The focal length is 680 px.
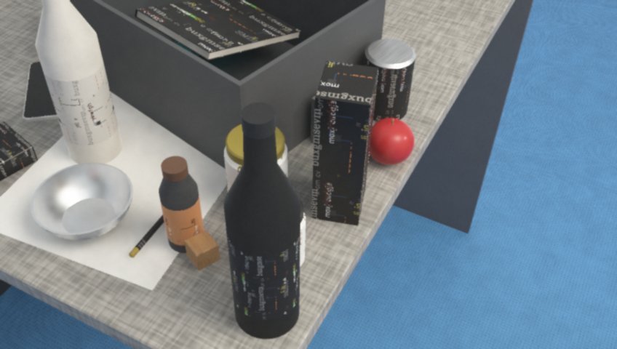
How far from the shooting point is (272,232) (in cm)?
64.8

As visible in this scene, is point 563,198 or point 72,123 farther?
point 563,198

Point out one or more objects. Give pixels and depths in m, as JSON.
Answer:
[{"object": "can", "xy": [391, 76], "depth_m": 0.983}, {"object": "bowl", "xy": [82, 201], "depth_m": 0.917}, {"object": "book", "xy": [217, 26], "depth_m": 1.026}, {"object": "box", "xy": [342, 141], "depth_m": 0.802}]

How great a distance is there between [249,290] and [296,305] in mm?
76

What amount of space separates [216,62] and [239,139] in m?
0.35

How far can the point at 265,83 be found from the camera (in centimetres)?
87.2

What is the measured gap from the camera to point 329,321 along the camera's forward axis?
1893 millimetres

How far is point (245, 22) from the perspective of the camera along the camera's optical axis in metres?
1.07

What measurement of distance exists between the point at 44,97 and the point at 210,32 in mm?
293

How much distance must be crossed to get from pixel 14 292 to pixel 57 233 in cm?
126.6

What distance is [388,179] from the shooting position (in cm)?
96.2

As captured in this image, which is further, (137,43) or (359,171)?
(137,43)

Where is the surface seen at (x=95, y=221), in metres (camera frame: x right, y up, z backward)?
(-0.278, -0.061, -0.892)

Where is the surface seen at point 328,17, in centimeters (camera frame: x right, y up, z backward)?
(3.2, 25.2, -109.4)

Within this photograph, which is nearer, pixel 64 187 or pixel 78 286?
pixel 78 286

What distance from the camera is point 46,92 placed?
1077mm

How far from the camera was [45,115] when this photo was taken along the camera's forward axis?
3.406 feet

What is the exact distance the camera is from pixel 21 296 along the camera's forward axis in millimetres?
1937
